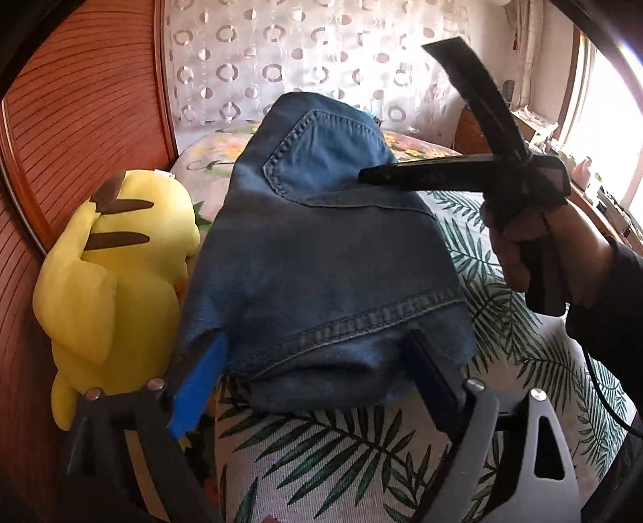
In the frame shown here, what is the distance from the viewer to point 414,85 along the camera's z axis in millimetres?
1354

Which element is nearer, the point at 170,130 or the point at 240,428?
the point at 240,428

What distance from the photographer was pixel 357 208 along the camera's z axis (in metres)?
0.14

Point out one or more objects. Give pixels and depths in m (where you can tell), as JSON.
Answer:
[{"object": "ribbed wooden panel", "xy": [80, 101]}, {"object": "leaf-print bedspread", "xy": [322, 463], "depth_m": 0.093}, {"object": "yellow plush toy", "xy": [113, 274], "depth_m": 0.214}]

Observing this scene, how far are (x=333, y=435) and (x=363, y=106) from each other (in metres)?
1.95

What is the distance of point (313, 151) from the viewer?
16.1 centimetres

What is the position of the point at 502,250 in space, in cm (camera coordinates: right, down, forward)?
(11.6, -1.3, 12.2)

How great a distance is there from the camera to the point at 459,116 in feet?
5.04

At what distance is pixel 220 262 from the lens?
11.5 cm

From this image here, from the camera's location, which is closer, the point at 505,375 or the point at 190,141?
the point at 505,375

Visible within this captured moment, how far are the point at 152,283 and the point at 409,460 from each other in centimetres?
34.0

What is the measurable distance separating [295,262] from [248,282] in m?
0.03

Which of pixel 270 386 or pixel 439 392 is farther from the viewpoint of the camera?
pixel 270 386

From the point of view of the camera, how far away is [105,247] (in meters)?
0.25

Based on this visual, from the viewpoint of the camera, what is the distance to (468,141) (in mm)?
1549

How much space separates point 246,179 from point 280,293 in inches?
3.28

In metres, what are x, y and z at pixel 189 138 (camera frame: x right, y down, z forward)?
(-0.961, -1.008, 1.521)

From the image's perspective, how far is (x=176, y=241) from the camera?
1.146ft
